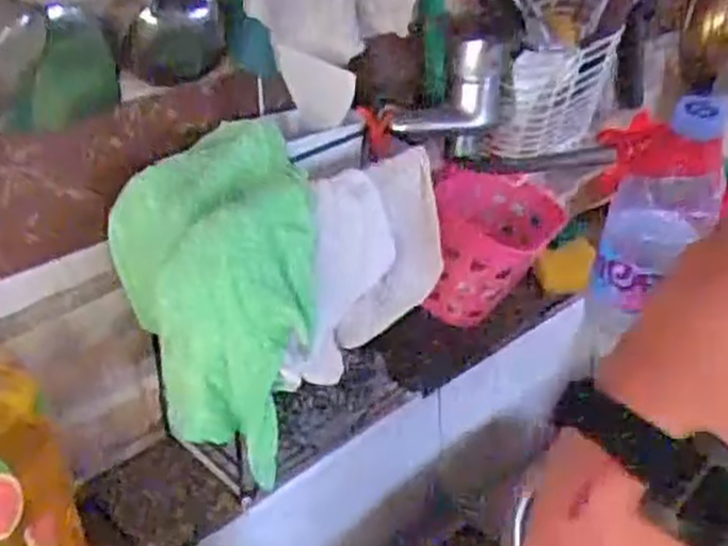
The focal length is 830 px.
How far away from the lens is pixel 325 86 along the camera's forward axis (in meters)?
0.63

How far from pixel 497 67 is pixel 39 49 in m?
0.35

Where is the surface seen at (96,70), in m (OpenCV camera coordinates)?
(-0.184, -0.139, 0.562)

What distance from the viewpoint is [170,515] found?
26.36 inches

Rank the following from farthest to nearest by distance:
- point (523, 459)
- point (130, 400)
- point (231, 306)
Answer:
1. point (523, 459)
2. point (130, 400)
3. point (231, 306)

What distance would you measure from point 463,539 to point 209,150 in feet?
1.76

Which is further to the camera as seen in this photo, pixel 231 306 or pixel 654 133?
pixel 654 133

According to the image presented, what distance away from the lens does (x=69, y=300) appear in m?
0.63

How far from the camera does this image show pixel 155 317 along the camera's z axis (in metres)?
0.57

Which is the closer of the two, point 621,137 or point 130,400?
point 621,137

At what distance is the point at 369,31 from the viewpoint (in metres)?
0.67

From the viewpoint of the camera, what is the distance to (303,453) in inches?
27.31

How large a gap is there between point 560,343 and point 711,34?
0.63 meters

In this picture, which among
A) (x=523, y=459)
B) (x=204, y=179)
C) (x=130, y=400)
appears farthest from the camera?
(x=523, y=459)

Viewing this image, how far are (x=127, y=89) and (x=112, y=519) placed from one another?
33.4cm

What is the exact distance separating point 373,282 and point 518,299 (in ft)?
1.05

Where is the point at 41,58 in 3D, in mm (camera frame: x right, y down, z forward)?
(-207, -137, 522)

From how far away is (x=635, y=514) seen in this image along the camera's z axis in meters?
0.29

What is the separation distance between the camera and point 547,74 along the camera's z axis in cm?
79.5

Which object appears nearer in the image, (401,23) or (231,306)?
(231,306)

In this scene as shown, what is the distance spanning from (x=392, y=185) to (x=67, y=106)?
23.8 centimetres

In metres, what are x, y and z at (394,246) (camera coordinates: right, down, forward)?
(0.024, -0.020, 0.637)

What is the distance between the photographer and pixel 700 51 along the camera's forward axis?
1.21 metres
